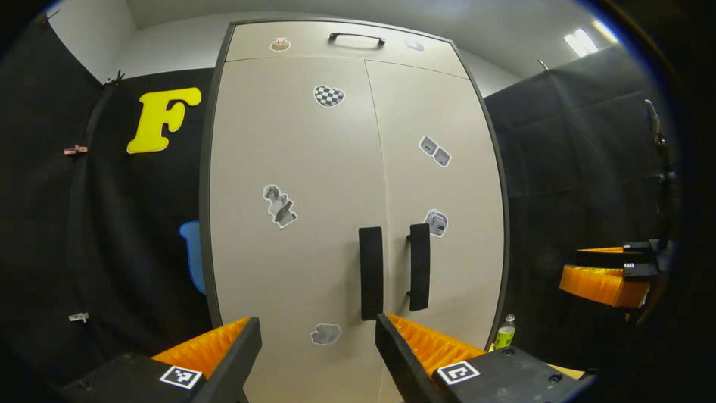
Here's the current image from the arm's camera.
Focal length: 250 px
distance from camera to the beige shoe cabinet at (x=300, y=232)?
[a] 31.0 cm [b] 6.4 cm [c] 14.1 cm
[a] 31.0 cm
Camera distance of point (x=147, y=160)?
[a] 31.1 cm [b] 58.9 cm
[b] 58.9 cm
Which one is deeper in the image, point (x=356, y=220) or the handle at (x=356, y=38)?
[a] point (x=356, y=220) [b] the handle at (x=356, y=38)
[b] the handle at (x=356, y=38)
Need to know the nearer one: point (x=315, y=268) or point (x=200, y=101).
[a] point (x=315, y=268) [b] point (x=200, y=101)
[a] point (x=315, y=268)
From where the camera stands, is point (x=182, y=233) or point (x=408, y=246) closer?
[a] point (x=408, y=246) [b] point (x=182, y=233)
[a] point (x=408, y=246)
